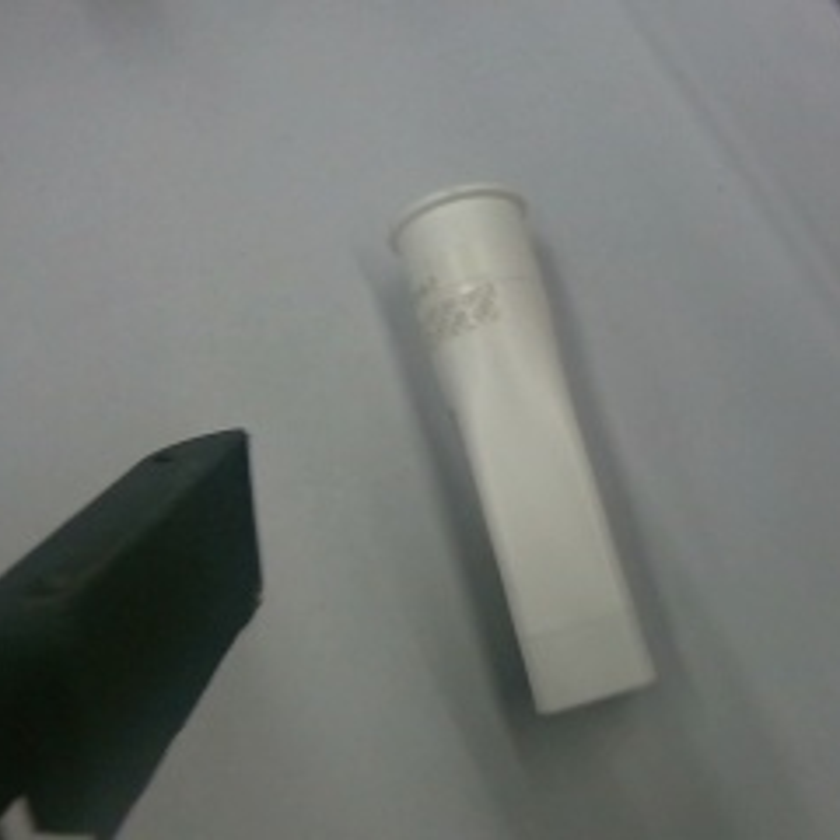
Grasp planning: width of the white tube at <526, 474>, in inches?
0.8 inches.
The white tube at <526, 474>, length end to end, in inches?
3.7 inches.
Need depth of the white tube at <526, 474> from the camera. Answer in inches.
5.2 inches.
